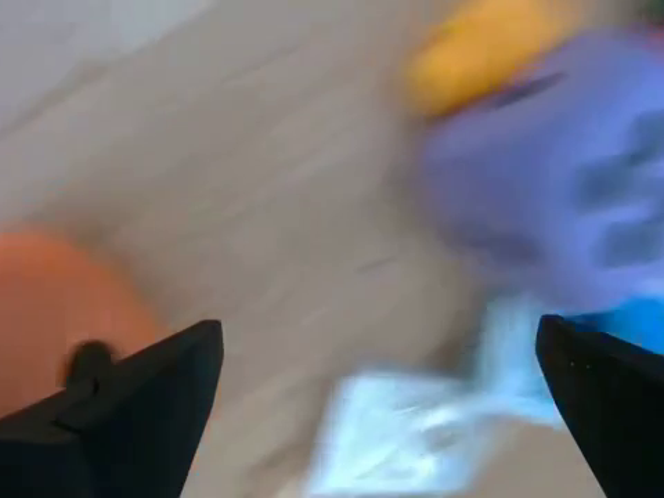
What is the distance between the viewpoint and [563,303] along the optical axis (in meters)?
0.163

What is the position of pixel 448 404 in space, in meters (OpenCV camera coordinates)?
(0.057, 0.076, 0.218)

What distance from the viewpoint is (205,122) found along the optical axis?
17.0cm

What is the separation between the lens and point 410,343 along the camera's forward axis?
229mm

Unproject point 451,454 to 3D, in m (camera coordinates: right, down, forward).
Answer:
(0.062, 0.107, 0.230)

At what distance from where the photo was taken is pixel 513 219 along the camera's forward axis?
14.8 centimetres

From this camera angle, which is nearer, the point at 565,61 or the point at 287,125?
the point at 565,61

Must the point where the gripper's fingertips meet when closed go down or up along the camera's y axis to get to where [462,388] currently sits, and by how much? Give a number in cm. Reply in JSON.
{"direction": "down", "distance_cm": 4.7}

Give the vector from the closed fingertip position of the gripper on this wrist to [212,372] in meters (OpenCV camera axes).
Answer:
(-0.038, 0.008, -0.009)

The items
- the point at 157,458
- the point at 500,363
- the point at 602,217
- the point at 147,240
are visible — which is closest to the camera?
the point at 157,458

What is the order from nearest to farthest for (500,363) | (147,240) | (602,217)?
(602,217)
(147,240)
(500,363)

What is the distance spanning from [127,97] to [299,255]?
0.293 ft

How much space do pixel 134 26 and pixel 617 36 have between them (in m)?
0.164

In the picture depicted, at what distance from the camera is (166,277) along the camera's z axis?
181 millimetres

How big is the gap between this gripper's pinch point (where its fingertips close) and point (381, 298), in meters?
0.107

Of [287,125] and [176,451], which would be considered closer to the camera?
[176,451]

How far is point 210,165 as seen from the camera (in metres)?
0.175

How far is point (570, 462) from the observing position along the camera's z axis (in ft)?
0.981

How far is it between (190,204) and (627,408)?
6.04 inches

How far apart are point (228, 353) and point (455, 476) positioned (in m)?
0.142

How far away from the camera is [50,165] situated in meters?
0.158

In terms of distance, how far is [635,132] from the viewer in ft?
0.444

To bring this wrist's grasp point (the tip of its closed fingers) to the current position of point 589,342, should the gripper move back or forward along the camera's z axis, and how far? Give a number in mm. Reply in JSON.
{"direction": "back", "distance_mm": 23}

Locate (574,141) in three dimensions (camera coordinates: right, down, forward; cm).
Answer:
(7.1, -3.1, 12.9)

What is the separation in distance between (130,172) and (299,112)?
0.224 feet

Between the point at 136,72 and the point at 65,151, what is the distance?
0.037 m
